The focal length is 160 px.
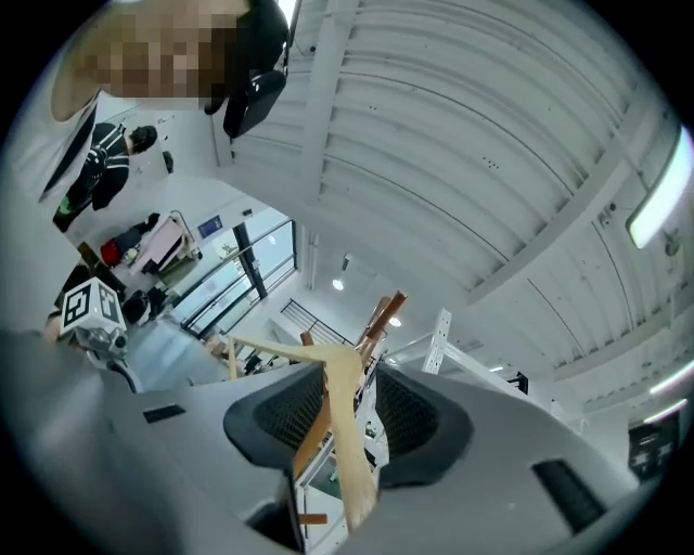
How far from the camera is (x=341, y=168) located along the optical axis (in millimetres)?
1257

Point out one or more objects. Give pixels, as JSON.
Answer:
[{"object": "rack", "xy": [383, 315]}]

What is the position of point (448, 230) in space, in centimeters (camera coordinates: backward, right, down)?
(-114.5, 81.1, -42.0)

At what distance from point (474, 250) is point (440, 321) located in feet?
3.226

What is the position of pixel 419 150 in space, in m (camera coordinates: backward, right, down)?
(-0.883, 0.498, -0.911)

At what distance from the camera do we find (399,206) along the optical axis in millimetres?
1240

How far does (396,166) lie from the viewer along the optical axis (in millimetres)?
1039

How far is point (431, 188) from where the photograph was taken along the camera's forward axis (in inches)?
40.07

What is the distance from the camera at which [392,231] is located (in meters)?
1.429

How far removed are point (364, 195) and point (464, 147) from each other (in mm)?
850

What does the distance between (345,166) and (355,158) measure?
113 millimetres

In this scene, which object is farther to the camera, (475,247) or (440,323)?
(475,247)

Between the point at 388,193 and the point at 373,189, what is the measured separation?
13.6 cm

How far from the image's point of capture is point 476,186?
83.9 centimetres

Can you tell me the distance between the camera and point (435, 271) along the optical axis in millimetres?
1442

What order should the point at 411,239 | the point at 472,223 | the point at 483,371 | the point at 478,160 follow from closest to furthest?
the point at 483,371
the point at 478,160
the point at 472,223
the point at 411,239

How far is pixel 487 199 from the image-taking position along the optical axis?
33.30 inches

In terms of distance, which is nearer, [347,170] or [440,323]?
[440,323]
